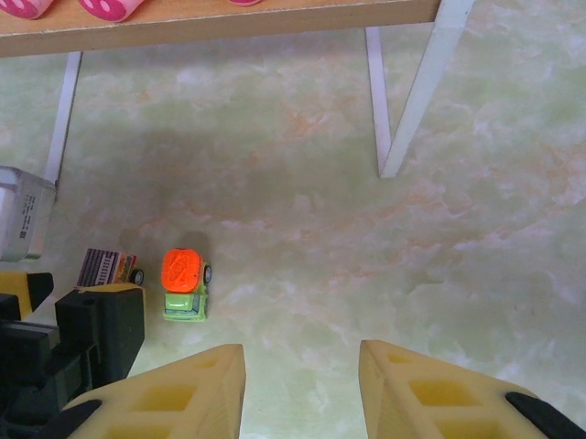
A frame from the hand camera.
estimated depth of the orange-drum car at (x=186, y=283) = 23.5 centimetres.
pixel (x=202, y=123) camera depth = 30.9 centimetres.
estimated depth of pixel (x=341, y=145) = 29.3 centimetres.
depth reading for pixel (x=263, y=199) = 28.4 centimetres.
